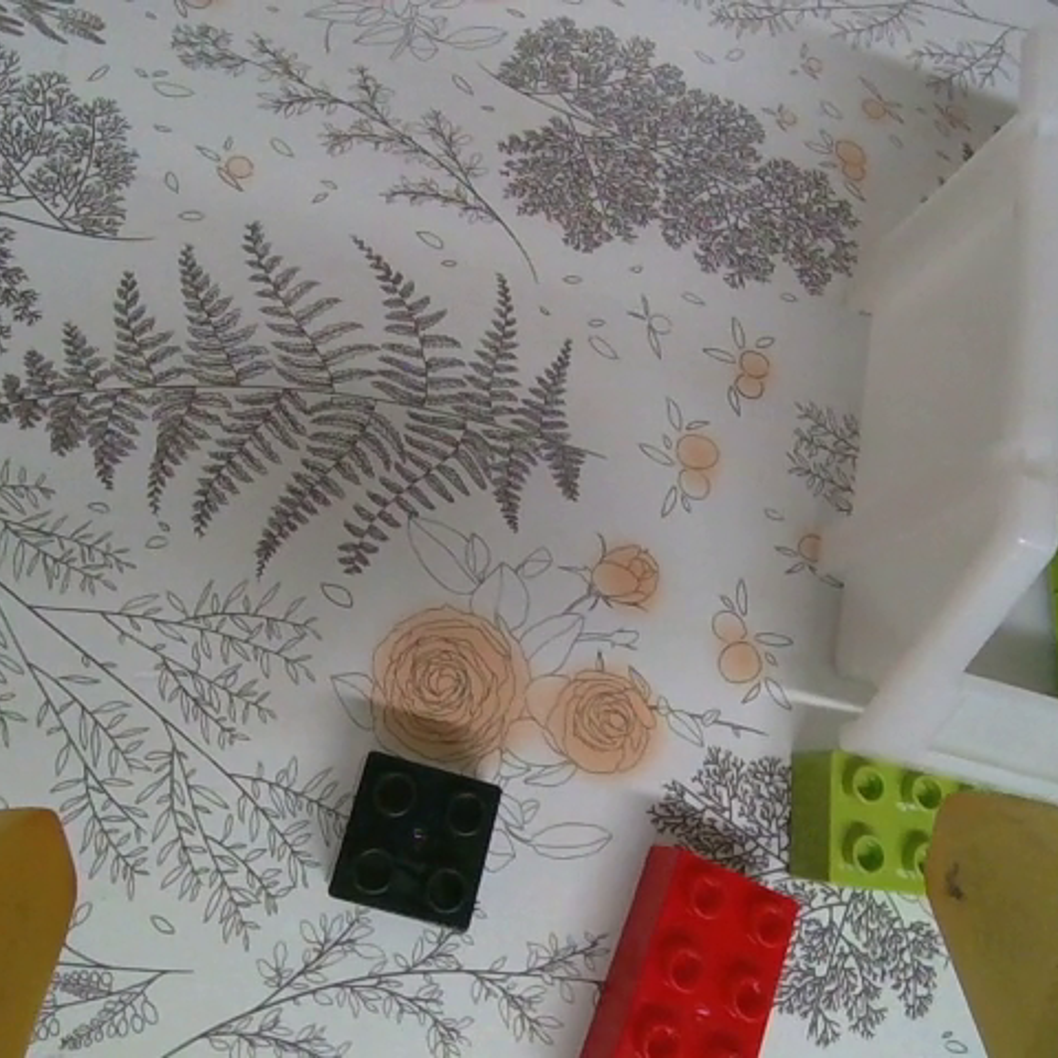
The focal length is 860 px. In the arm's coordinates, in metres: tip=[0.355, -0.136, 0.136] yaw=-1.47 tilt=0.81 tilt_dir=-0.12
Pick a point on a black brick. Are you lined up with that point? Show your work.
Black brick: at (417, 838)
Where the gripper would land if lowered vertically: (393, 835)
Error right in the picture ~ 0.005 m
Error up in the picture ~ -0.001 m
Picture right, in the arm's axes = (cos(yaw), sin(yaw)) = (cos(-1.47), sin(-1.47)) = (0.101, -0.995)
Picture up, in the arm's axes = (-sin(yaw), cos(yaw)) = (0.995, 0.101)
Move = error right * picture right + error up * picture up = 0.005 * (0.101, -0.995) + (-0.001) * (0.995, 0.101) = (0.000, -0.005) m
Target = tip + move = (0.355, -0.136) + (0.000, -0.005) = (0.355, -0.141) m
Distance to move = sqrt(0.000**2 + (-0.005)**2) = 0.005 m
Lined up (within 0.02 m)? 0.005 < 0.02, so yes
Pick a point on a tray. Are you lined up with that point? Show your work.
Tray: at (959, 397)
Where the gripper would land if lowered vertically: (393, 835)
Error right in the picture ~ 0.129 m
Error up in the picture ~ 0.097 m
Picture right, in the arm's axes = (cos(yaw), sin(yaw)) = (cos(-1.47), sin(-1.47)) = (0.101, -0.995)
Picture up, in the arm's axes = (-sin(yaw), cos(yaw)) = (0.995, 0.101)
Move = error right * picture right + error up * picture up = 0.129 * (0.101, -0.995) + 0.097 * (0.995, 0.101) = (0.110, -0.119) m
Target = tip + move = (0.355, -0.136) + (0.110, -0.119) = (0.465, -0.255) m
Distance to move = sqrt(0.110**2 + (-0.119)**2) = 0.162 m
Lined up (within 0.02 m)? 0.162 >= 0.02, so no
